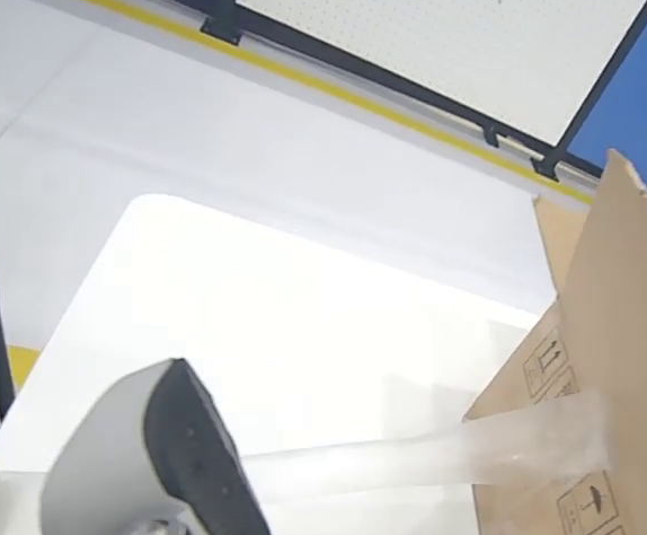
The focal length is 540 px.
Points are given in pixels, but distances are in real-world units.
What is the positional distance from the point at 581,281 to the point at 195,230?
0.363 m

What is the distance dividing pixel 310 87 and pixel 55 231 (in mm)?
1252

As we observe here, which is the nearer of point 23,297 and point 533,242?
point 23,297

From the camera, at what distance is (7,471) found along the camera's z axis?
34.8 centimetres

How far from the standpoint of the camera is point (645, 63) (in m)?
2.206

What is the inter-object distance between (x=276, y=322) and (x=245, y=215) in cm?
114.0

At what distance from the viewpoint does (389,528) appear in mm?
372

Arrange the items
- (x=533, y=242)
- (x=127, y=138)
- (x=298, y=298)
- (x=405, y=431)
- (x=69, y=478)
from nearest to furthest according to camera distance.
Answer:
1. (x=69, y=478)
2. (x=405, y=431)
3. (x=298, y=298)
4. (x=127, y=138)
5. (x=533, y=242)

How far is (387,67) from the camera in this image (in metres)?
2.393

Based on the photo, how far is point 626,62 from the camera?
2.222 m

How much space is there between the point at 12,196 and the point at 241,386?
117.2 cm

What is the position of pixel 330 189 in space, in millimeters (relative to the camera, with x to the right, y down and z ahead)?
(29, -247, 1840)

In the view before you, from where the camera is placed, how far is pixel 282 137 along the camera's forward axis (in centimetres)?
197.4

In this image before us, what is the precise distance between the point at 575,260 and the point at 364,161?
1746 millimetres

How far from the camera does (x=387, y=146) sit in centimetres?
217.6

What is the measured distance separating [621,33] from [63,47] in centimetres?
198.4

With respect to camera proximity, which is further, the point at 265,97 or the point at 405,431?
the point at 265,97

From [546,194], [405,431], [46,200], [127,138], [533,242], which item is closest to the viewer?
[405,431]

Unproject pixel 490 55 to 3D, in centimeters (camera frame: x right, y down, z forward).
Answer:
(68.0, -87.5, 230.0)

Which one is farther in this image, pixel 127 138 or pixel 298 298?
pixel 127 138

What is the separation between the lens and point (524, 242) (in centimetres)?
200.7

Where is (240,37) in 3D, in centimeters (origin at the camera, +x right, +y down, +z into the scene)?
(-30.2, -87.5, 240.7)

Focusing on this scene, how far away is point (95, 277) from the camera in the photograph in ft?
1.580
